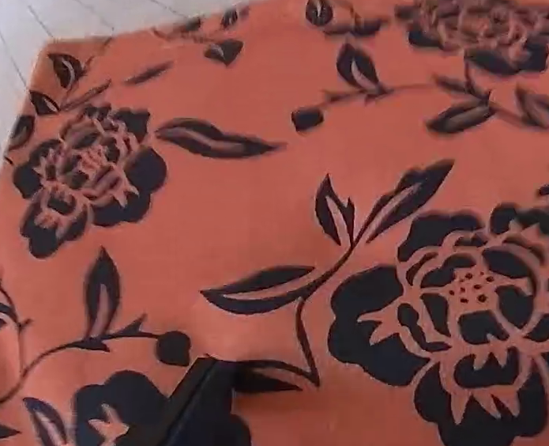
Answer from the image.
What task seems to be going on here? Possibly handling or folding fabric.
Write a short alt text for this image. Close view of patterned fabric with a dark tool tip at the bottom edge.
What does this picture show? An orange fabric with a black flower and leaf pattern lies on a pale surface, with a dark gripper-like part reaching in from the bottom edge.
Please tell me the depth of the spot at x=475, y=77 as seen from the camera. approx. 168 millimetres
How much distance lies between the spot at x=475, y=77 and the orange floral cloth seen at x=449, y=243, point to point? approx. 76 millimetres
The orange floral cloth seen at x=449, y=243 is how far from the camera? approx. 133 millimetres
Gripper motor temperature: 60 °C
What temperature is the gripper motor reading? The gripper motor is reading 60 °C.
